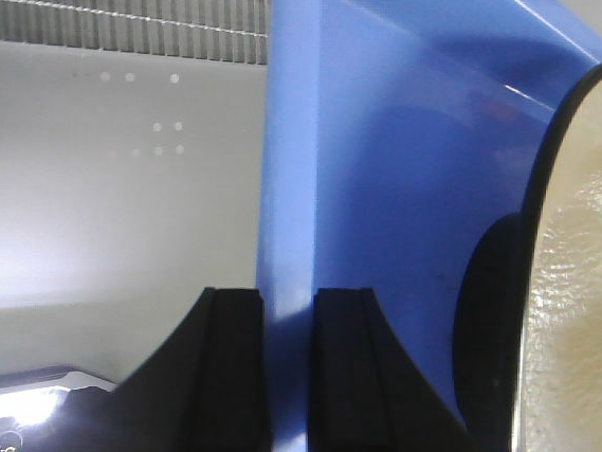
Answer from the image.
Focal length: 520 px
The camera is separated from point (35,113) by 98.1 cm.
From the viewpoint of this photo, point (93,103) is 102.4 cm away.
Given point (309,53) and point (51,88), the farther one from the lens is point (51,88).
From where the picture was taken, point (570,322) is about 21.2 cm away.
